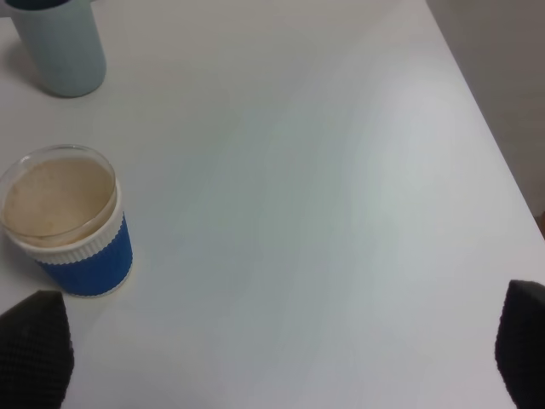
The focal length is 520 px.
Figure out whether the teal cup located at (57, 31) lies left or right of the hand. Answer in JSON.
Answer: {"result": "left"}
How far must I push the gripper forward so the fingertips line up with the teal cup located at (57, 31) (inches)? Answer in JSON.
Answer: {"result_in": 14.6}
